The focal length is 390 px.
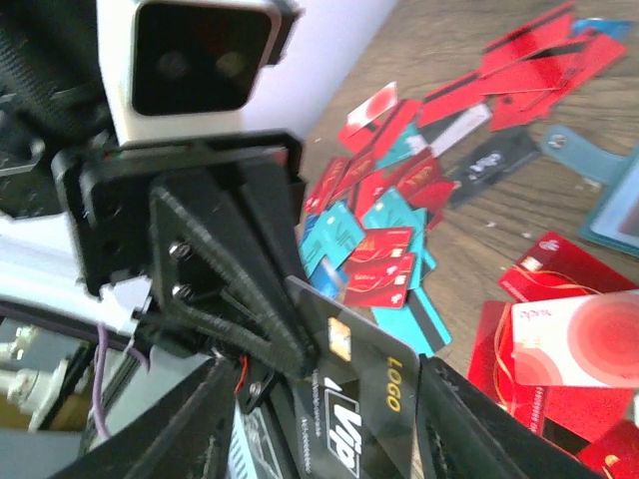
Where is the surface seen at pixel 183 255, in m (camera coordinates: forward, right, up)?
(0.144, -0.050, -0.006)

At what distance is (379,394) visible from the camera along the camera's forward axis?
101 mm

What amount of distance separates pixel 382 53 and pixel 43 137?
54.2cm

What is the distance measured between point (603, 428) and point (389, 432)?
17.8cm

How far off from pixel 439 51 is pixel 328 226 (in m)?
0.265

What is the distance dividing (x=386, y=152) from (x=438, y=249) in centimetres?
17.8

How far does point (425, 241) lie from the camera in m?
0.365

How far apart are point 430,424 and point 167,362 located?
2.388 feet

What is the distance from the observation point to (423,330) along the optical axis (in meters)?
0.322

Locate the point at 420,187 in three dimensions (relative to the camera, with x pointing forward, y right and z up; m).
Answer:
(0.404, 0.107, 0.054)

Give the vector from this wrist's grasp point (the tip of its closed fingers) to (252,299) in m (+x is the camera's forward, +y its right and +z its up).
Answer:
(0.032, -0.023, 0.015)

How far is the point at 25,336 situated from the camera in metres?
1.148

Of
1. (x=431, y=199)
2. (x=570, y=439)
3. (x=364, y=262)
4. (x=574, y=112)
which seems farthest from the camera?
(x=364, y=262)

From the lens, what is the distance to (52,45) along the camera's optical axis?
16.1cm

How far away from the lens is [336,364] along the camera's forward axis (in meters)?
0.114

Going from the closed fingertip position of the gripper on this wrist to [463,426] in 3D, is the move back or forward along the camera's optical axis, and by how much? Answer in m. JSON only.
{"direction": "back", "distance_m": 0.034}

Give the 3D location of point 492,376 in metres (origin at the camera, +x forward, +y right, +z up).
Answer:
(0.262, 0.119, -0.093)

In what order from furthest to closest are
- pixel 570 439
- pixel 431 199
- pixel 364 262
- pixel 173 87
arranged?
pixel 364 262 > pixel 431 199 > pixel 570 439 > pixel 173 87

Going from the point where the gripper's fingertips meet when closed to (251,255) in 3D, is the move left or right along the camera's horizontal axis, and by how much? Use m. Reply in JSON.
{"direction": "left", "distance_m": 0.024}

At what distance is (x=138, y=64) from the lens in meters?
0.108

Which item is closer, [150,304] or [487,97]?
[487,97]

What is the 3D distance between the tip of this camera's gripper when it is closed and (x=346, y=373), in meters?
0.018

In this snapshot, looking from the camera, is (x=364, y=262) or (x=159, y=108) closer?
(x=159, y=108)

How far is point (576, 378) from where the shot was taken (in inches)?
8.89

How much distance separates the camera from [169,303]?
0.162m

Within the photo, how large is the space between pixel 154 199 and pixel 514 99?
349mm

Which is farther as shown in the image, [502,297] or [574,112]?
[574,112]
